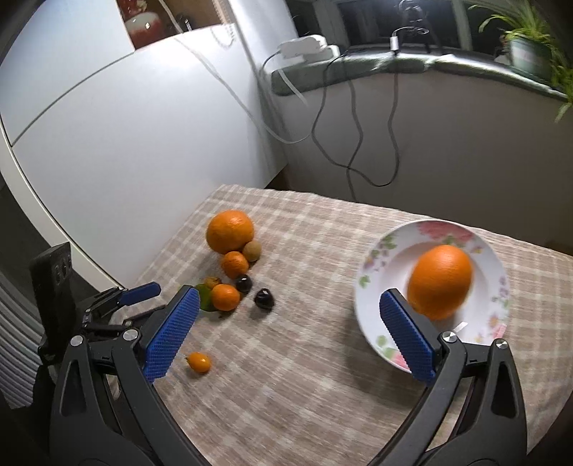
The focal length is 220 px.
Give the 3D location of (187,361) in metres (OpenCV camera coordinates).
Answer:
(-0.121, 0.162, 0.208)

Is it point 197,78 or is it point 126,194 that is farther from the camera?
point 197,78

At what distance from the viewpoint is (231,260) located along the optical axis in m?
0.29

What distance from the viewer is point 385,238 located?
0.23 m

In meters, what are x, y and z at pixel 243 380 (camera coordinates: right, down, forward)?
(-0.049, 0.167, 0.195)

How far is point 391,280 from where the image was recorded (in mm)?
218

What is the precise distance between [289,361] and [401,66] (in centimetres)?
55.2

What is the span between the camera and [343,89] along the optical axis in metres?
0.44

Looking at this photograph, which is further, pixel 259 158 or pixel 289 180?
pixel 289 180

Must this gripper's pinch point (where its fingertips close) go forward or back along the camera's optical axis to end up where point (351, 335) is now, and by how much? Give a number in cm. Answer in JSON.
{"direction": "forward", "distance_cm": 7.4}

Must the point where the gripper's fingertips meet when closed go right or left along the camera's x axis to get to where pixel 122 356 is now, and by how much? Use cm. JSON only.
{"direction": "left", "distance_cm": 5.7}

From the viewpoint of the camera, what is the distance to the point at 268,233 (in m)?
0.35

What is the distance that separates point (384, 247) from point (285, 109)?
1.704 feet

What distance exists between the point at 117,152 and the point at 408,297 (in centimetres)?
50.6

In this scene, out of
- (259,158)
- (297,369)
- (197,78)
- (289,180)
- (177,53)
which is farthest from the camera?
(289,180)

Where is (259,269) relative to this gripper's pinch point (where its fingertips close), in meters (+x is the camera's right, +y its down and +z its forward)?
(-0.042, 0.023, 0.174)

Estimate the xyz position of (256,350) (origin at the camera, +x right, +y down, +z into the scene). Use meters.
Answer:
(-0.036, 0.139, 0.219)

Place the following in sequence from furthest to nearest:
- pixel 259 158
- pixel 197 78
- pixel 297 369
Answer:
pixel 259 158 → pixel 197 78 → pixel 297 369

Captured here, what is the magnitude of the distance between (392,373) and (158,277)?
15.49 inches

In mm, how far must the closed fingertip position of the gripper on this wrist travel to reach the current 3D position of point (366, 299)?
108

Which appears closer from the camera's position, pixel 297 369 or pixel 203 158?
pixel 297 369

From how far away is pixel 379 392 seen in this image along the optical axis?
0.493ft

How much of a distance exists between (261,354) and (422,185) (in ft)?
1.85

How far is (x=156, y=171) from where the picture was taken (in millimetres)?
394

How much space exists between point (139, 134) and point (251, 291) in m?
0.37

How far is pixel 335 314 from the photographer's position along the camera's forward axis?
0.23 meters

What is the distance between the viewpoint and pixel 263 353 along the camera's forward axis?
215 mm
